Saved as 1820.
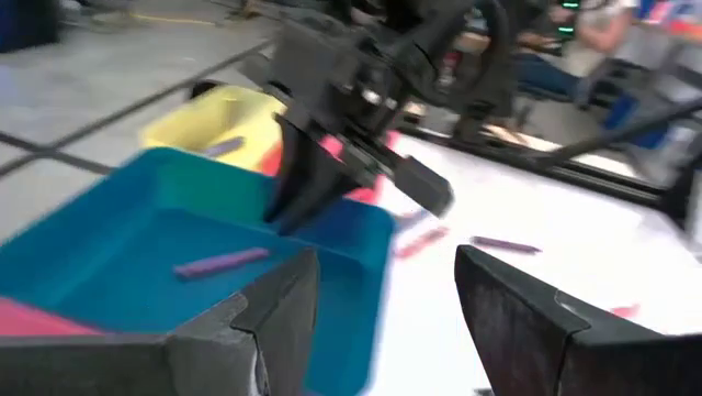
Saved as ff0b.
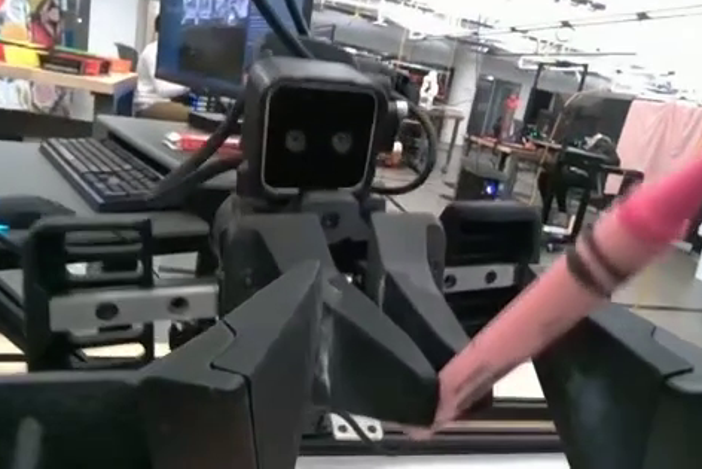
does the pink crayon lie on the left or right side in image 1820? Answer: left
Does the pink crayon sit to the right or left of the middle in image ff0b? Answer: right
